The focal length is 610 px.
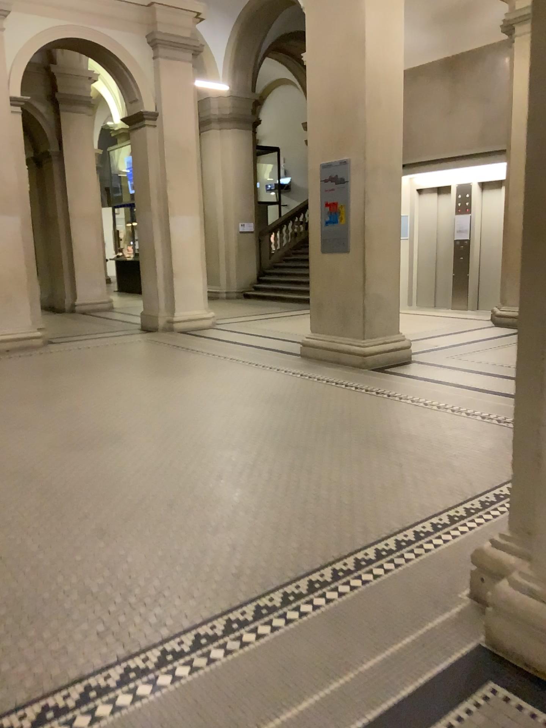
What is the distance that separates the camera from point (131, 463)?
3.59 metres

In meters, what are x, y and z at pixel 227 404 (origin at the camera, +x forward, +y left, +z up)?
(4.84, 0.35, -0.38)

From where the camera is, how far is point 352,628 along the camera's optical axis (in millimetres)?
2016

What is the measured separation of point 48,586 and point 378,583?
125cm

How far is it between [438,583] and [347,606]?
0.37 metres

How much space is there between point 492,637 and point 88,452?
2.67 meters

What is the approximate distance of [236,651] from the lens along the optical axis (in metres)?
1.92

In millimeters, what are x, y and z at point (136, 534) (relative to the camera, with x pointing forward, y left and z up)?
(2693, 602, -794)

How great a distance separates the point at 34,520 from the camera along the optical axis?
288 centimetres

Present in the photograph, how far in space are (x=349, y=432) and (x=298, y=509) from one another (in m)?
1.22

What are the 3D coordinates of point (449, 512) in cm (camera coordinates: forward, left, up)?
(284, -83, -73)

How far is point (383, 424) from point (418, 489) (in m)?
1.13

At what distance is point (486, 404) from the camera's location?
4.56 m

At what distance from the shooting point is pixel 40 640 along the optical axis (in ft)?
6.56

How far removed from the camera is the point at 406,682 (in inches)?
69.2

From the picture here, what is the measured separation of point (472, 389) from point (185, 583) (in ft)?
11.0

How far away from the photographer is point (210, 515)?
2883 millimetres

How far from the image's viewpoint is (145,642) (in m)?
1.97
